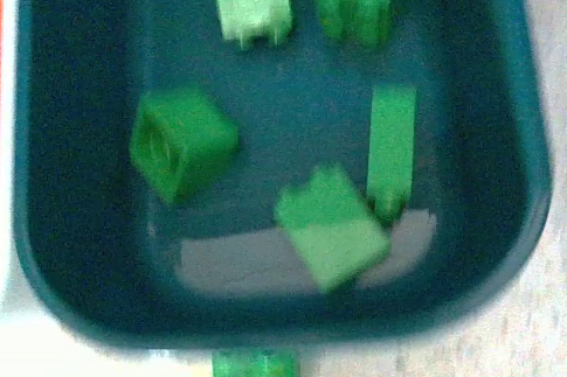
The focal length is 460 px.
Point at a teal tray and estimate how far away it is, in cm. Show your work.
Position in the image: (66, 290)
Endpoints: (14, 149), (548, 149)
Span in pixels = 548 - 14 = 534 px
Real span ≈ 16.4 cm
Depth = focal length × real span / span in pixels = 460 × 16.4 / 534 = 14.1 cm
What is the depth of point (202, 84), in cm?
21.3
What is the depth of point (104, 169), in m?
0.191
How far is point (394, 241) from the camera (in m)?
0.187
